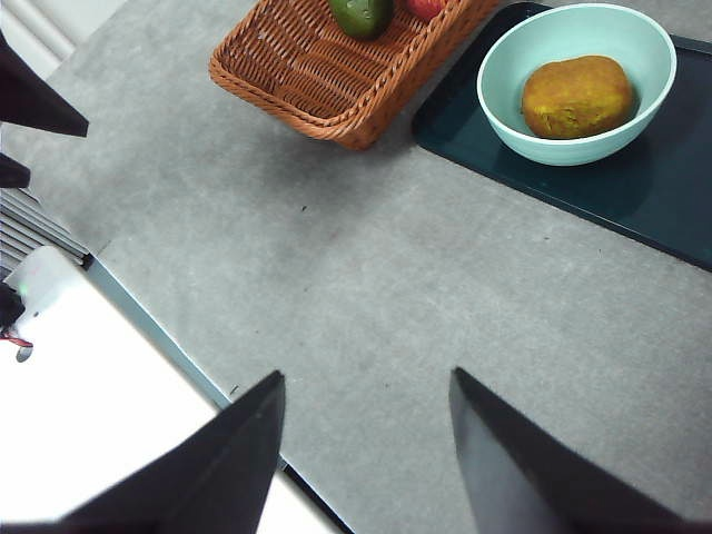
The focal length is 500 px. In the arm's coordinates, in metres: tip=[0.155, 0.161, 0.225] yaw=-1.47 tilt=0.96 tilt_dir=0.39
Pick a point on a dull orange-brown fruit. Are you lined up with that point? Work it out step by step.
Dull orange-brown fruit: pixel (579, 97)
Spot straight below the gripper: (495, 490)
Offset right in the picture ≈ 0.089 m
Offset up in the picture ≈ 0.225 m
Picture right, in the arm's axes = (cos(yaw), sin(yaw)) = (cos(-1.47), sin(-1.47)) = (0.101, -0.995)
Picture up, in the arm's axes = (-sin(yaw), cos(yaw)) = (0.995, 0.101)
Move = offset right × picture right + offset up × picture up = 0.089 × (0.101, -0.995) + 0.225 × (0.995, 0.101) = (0.233, -0.066) m
Target = tip + move = (0.155, 0.161) + (0.233, -0.066) = (0.388, 0.095) m
Length of the move = √(0.233² + (-0.066)²) = 0.242 m
Lined up (within 0.02 m)? 0.242 ≥ 0.02, so no
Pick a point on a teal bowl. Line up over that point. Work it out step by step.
Teal bowl: pixel (567, 150)
Spot straight below the gripper: (495, 490)
Offset right in the picture ≈ 0.075 m
Offset up in the picture ≈ 0.185 m
Picture right, in the arm's axes = (cos(yaw), sin(yaw)) = (cos(-1.47), sin(-1.47)) = (0.101, -0.995)
Picture up, in the arm's axes = (-sin(yaw), cos(yaw)) = (0.995, 0.101)
Move = offset right × picture right + offset up × picture up = 0.075 × (0.101, -0.995) + 0.185 × (0.995, 0.101) = (0.192, -0.056) m
Target = tip + move = (0.155, 0.161) + (0.192, -0.056) = (0.347, 0.105) m
Length of the move = √(0.192² + (-0.056)²) = 0.200 m
Lined up already (within 0.02 m)? 0.200 ≥ 0.02, so no
